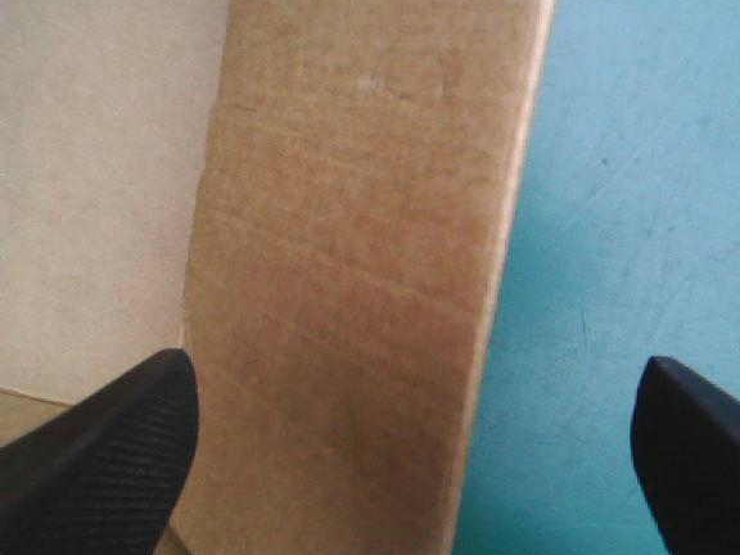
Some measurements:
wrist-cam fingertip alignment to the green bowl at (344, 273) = Not in frame.
